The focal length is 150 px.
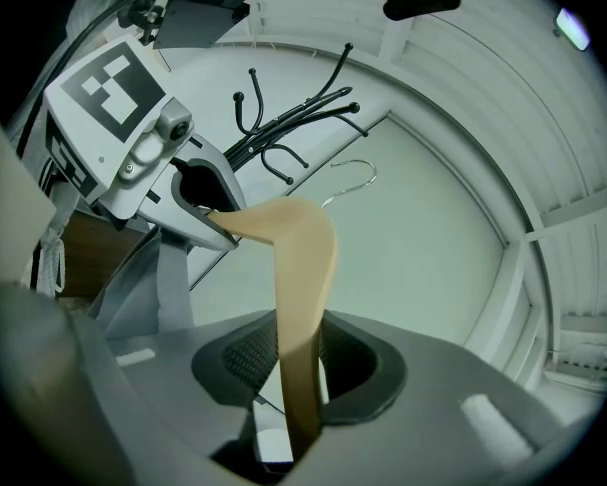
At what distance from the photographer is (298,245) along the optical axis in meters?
0.100

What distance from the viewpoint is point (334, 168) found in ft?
2.760

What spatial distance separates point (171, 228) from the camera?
99 millimetres

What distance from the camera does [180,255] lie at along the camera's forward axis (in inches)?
4.52

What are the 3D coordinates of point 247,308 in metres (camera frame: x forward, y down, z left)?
(0.719, 0.336, 0.286)

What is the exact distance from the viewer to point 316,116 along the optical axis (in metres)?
0.246

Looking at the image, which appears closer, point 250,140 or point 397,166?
point 250,140

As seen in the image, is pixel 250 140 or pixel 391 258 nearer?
pixel 250 140

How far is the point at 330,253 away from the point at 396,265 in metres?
0.815

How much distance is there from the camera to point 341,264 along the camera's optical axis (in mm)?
755

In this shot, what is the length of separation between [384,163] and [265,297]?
3.541 feet

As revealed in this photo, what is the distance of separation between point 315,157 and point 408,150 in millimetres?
721

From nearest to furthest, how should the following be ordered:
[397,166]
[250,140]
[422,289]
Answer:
[250,140], [422,289], [397,166]

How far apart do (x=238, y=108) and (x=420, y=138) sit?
1367 mm

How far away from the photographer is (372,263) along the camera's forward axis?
75.0 cm

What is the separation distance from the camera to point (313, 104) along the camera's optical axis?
12.87 inches

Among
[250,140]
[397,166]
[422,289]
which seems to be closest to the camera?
[250,140]

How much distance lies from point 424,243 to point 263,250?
925 mm

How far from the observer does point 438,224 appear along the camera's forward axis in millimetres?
769

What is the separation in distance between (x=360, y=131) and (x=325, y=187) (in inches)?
16.68

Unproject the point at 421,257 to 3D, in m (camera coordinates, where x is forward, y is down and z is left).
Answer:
(0.742, 0.090, -0.683)

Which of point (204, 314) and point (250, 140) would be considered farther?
point (204, 314)

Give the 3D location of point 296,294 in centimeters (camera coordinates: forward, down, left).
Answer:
(9.8, 3.4, 0.5)
